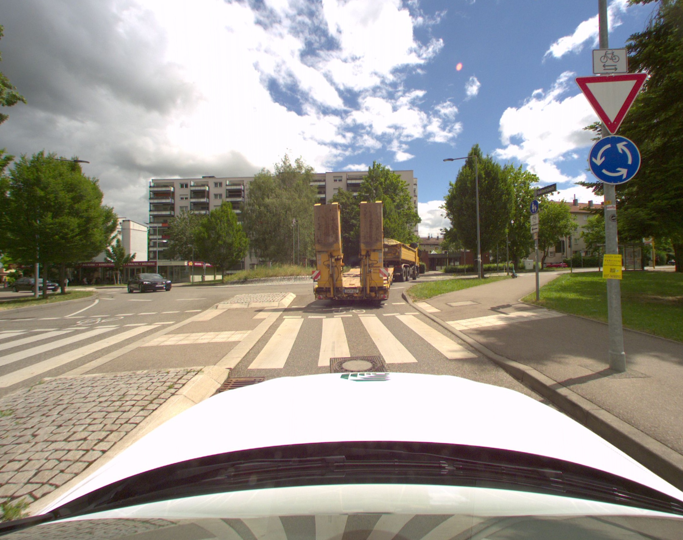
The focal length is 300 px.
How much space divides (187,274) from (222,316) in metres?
46.7

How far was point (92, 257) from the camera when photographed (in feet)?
71.9

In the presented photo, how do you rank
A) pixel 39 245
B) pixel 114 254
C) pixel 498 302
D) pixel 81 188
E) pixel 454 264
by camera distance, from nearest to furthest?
pixel 498 302 → pixel 39 245 → pixel 81 188 → pixel 114 254 → pixel 454 264

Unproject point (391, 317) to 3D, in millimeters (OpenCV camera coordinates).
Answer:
(1396, 1273, 8111)

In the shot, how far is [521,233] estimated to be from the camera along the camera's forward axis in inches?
1618

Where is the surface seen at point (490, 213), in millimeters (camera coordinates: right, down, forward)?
(11030, -4141, 21349)

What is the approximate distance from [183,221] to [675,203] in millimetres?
70781

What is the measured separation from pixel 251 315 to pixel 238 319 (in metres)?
0.59

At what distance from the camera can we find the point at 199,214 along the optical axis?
222 ft

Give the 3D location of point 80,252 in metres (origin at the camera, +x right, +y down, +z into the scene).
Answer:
(-14.29, -0.98, 17.59)

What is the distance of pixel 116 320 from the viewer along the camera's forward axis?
30.3 ft

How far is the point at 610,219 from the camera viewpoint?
8.51 m

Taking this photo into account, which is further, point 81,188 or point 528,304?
point 81,188

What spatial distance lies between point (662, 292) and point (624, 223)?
17.2ft

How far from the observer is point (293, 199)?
48177 mm

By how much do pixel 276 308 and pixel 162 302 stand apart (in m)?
7.09

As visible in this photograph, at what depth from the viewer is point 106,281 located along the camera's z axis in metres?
49.7

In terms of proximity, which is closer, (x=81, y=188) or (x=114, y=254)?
(x=81, y=188)

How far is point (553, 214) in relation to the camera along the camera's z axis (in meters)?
41.8

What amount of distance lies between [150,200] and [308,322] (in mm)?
78972

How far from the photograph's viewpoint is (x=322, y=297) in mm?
10324

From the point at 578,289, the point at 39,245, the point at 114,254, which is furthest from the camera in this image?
the point at 114,254

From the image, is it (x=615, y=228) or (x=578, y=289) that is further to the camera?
(x=578, y=289)
